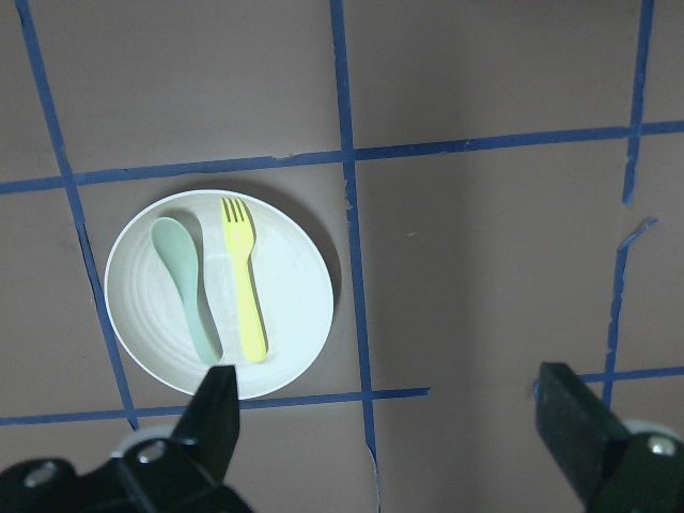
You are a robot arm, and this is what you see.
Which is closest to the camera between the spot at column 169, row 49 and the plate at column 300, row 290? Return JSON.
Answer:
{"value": "spot at column 169, row 49"}
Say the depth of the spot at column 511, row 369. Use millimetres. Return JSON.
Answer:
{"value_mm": 484}
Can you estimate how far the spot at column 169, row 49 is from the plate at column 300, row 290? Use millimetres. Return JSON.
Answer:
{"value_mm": 225}
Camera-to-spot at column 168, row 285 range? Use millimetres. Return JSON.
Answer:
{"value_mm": 454}
